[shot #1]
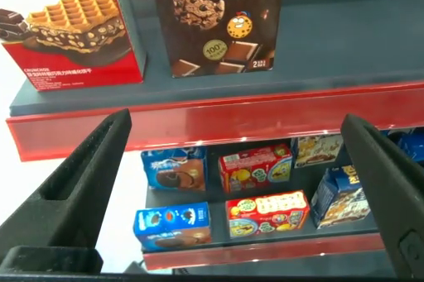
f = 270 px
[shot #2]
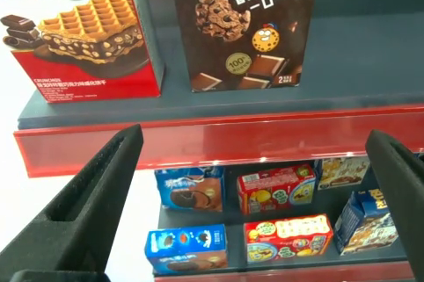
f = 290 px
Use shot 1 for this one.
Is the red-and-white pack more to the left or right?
Left

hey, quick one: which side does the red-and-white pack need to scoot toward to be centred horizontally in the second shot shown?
Left

